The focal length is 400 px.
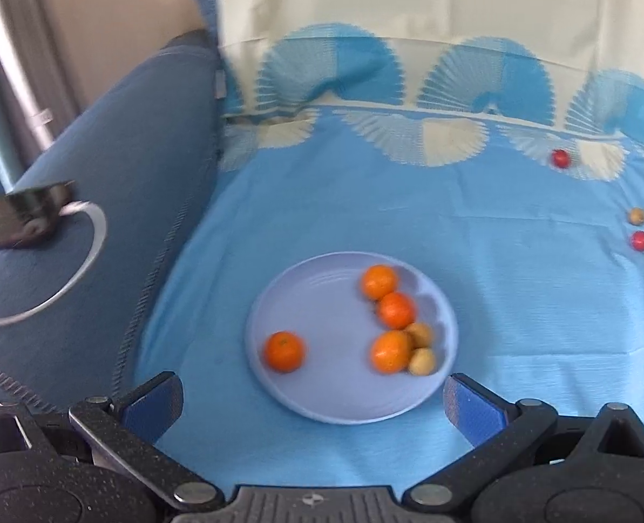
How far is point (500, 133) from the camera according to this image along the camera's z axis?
63.2cm

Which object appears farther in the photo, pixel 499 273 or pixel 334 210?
pixel 334 210

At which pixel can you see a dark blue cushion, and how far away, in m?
[58,253], 0.283 m

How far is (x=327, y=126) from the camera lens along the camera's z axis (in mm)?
626

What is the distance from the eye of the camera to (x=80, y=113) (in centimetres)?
86.8

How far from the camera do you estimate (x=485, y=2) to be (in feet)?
1.767

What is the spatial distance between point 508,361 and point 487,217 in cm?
21.6

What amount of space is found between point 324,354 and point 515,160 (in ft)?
1.493

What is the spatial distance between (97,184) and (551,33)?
74.5 centimetres

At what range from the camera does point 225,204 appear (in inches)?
20.55

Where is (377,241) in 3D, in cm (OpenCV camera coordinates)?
(6.6, -2.4, 47.8)

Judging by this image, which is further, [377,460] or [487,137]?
[487,137]

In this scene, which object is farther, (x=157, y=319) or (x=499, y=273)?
(x=499, y=273)

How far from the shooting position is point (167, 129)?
47.2 cm

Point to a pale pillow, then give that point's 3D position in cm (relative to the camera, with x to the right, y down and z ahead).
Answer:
(435, 0), at (19.0, -43.7, 54.7)

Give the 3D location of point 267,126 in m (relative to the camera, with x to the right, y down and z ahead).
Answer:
(-0.091, -0.229, 0.651)

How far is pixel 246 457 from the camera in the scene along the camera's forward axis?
1.011 feet

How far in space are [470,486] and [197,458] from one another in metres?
0.310

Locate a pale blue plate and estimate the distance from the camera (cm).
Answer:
(327, 394), 34.2 cm

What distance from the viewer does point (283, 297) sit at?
408 millimetres
